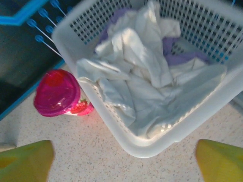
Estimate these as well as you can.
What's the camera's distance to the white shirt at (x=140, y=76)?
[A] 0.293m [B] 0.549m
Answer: [A] 0.293m
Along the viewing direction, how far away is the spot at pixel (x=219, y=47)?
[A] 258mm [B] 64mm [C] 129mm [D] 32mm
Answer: [A] 258mm
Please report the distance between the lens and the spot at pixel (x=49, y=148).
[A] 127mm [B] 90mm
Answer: [B] 90mm
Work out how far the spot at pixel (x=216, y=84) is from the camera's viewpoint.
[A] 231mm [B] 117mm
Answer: [A] 231mm
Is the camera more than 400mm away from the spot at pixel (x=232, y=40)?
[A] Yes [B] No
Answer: [B] No
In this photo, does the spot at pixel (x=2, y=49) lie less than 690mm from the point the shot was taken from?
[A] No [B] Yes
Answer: [B] Yes
